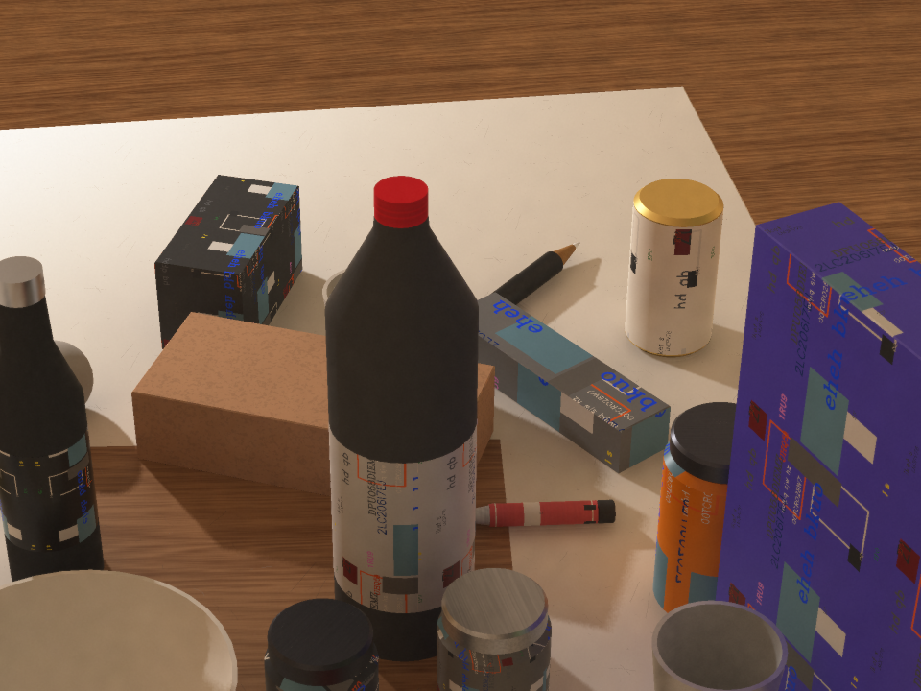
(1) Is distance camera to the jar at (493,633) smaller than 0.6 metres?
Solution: no
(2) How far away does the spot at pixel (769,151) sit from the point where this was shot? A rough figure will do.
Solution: It's 3.2 metres away.
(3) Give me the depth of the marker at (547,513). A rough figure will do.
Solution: Maybe 1.3 metres.
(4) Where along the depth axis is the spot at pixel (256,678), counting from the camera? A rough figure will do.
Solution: Approximately 1.2 metres.
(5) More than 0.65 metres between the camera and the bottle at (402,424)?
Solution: yes
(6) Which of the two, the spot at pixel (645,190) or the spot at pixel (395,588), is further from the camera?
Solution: Looks like the spot at pixel (645,190).
